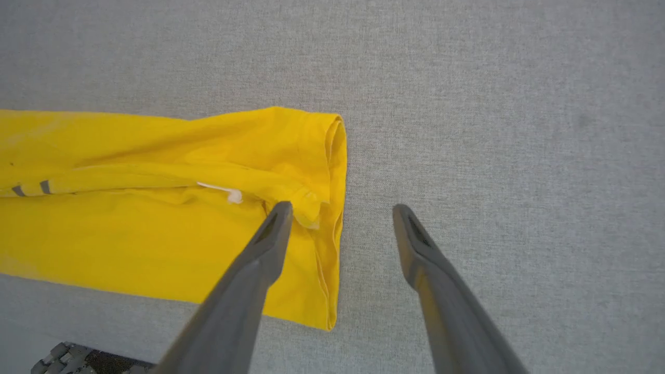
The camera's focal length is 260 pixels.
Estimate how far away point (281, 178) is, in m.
0.156
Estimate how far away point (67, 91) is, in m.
0.210
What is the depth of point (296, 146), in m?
0.156
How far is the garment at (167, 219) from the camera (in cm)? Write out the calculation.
Physical size ≈ 12.5 cm
Edge pixels: (162, 297), (174, 118)
Size in pixels = √((174 - 162)² + (297 - 118)²) = 179 px
Distance = focal length × physical size / size in pixels = 260 × 12.5 / 179 = 18.2 cm
